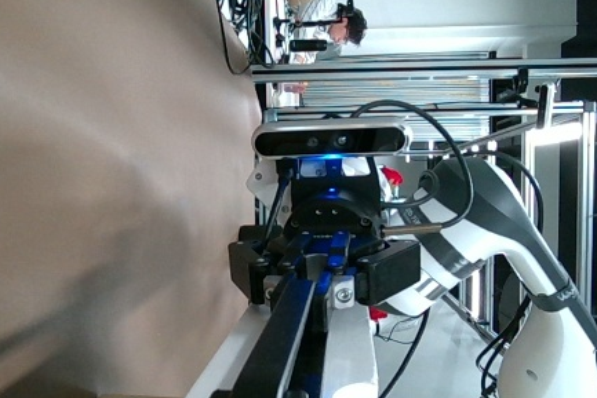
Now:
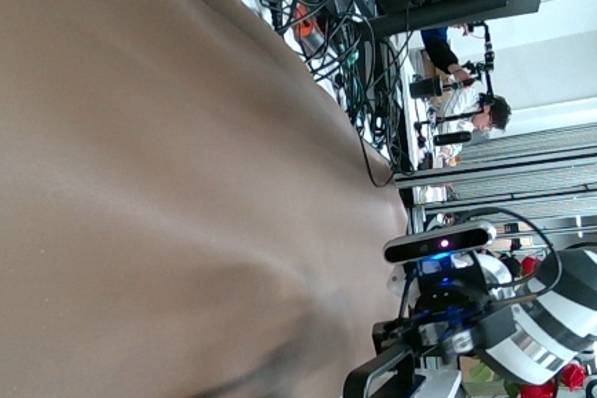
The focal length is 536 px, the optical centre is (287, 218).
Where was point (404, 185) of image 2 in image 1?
[261, 79]
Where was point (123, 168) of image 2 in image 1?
out of view
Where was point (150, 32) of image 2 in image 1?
out of view
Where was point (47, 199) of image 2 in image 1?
out of view
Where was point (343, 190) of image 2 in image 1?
[195, 66]
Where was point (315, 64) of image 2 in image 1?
out of view
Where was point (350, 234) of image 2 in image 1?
[200, 123]
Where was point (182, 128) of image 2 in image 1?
out of view
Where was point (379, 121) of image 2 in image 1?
out of view
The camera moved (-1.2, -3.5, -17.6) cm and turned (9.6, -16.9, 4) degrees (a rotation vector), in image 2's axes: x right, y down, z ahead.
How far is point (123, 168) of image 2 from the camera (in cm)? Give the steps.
In image 1: out of view, so can't triangulate
Depth ≈ 38.6 cm
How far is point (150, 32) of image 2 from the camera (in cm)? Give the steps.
In image 1: out of view, so can't triangulate
Depth ≈ 43.2 cm
